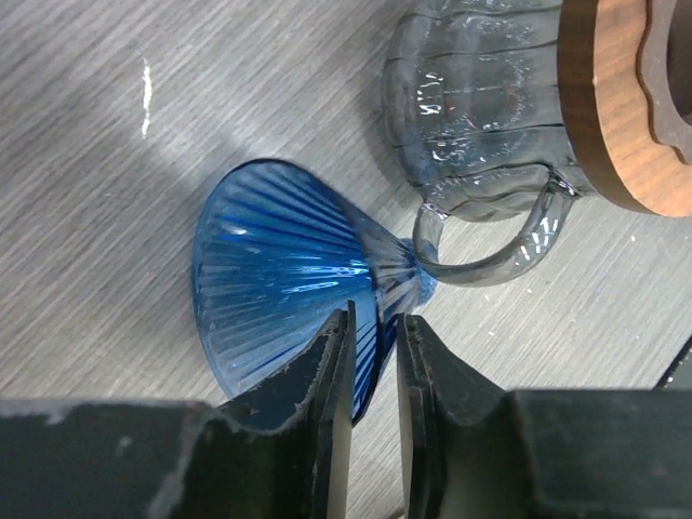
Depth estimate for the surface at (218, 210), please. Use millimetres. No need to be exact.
184

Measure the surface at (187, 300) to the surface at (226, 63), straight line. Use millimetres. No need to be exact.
92

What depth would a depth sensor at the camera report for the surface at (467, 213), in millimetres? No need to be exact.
190

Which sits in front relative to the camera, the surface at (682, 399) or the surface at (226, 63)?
surface at (682, 399)

